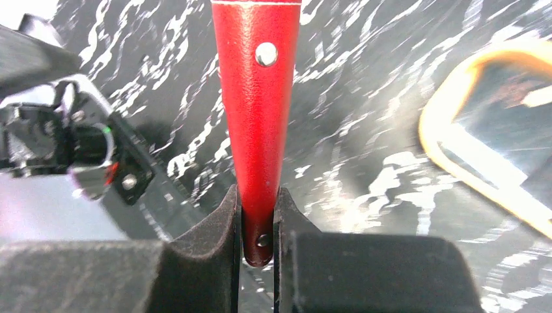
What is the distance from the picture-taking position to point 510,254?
0.236 meters

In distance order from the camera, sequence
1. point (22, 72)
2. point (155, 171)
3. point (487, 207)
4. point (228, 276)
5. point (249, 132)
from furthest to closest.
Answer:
point (155, 171) → point (487, 207) → point (22, 72) → point (249, 132) → point (228, 276)

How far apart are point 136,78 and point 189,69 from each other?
0.095 metres

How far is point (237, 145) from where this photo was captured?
10.4 cm

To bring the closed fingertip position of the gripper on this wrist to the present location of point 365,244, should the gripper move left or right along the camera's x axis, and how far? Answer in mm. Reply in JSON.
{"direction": "right", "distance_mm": 18}

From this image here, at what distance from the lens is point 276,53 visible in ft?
0.269

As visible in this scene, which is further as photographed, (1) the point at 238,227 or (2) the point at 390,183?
(2) the point at 390,183

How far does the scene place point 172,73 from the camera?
377 mm

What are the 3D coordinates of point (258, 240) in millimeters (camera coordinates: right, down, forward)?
(-8, 35, 122)

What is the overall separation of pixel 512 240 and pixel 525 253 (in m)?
0.013

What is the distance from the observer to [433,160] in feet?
0.845

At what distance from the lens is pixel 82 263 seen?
0.102ft

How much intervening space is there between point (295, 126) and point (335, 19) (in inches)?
4.63

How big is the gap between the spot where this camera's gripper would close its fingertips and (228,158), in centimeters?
20.2

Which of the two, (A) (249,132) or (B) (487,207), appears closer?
(A) (249,132)

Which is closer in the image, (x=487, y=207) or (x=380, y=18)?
(x=487, y=207)

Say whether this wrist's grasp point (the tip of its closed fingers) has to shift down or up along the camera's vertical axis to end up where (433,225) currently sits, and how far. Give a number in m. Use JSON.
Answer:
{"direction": "down", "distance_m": 0.044}

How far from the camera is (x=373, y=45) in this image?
0.277 metres

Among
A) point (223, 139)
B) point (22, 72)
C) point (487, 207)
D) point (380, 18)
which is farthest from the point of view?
point (223, 139)

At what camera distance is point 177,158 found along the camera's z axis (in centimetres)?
37.6

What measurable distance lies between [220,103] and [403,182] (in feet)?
0.737

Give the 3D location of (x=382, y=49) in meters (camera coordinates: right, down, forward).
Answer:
(0.103, -0.107, 0.274)

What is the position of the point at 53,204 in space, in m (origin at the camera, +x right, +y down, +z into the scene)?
(-0.393, 0.079, 0.490)

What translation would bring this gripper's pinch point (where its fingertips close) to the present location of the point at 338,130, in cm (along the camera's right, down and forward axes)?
(7.2, -4.7, 14.2)

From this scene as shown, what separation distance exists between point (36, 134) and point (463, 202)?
0.438m

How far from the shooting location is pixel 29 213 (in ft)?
1.704

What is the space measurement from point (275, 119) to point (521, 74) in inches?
8.90
